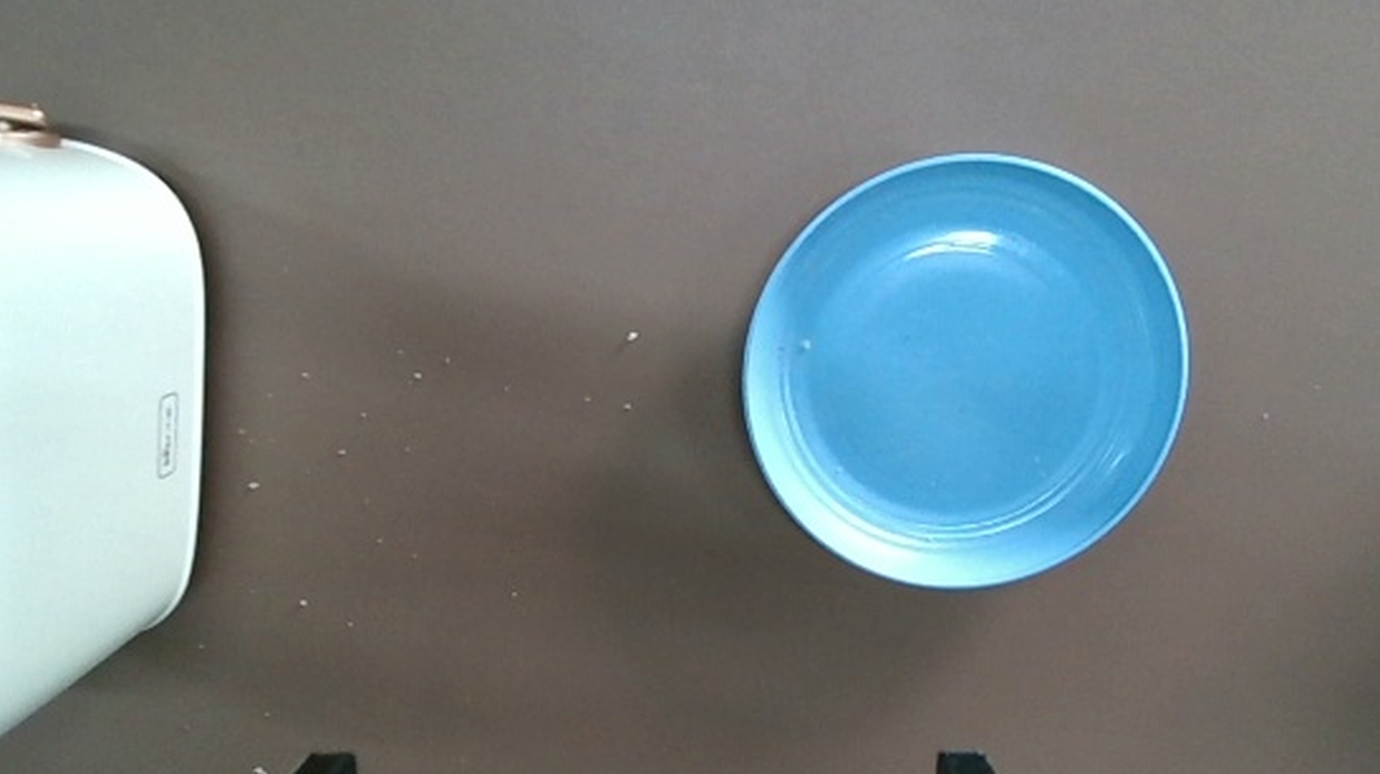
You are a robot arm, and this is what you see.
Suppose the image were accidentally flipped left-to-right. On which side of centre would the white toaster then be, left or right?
right
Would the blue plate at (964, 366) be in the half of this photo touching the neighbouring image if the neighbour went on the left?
no
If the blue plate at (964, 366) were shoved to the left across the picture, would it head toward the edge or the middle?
the middle
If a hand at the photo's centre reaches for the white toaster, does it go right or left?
left
